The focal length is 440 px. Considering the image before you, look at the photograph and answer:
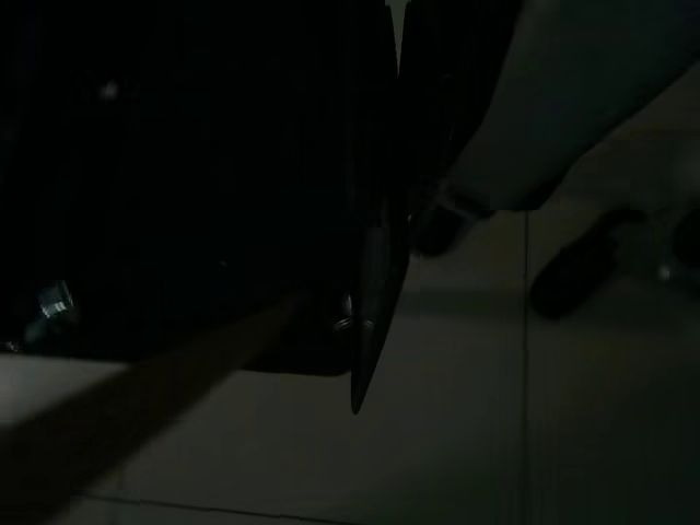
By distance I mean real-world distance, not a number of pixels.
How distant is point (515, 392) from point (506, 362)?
4.1cm

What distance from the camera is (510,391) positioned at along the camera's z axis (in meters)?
0.580

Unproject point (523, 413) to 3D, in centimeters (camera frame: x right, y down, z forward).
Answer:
(23.3, 19.3, 57.5)

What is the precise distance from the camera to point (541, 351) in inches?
22.47

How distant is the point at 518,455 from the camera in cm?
57.4

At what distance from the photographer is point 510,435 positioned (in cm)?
57.9

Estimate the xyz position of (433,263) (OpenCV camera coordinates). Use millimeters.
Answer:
(117, -9, 597)

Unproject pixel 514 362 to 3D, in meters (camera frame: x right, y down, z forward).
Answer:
(0.223, 0.125, 0.580)

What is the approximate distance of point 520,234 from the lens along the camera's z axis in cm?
58.7

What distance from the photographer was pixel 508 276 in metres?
0.588

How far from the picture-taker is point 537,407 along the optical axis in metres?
0.569

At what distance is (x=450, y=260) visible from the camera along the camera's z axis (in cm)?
59.9

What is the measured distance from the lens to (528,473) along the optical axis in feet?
1.865
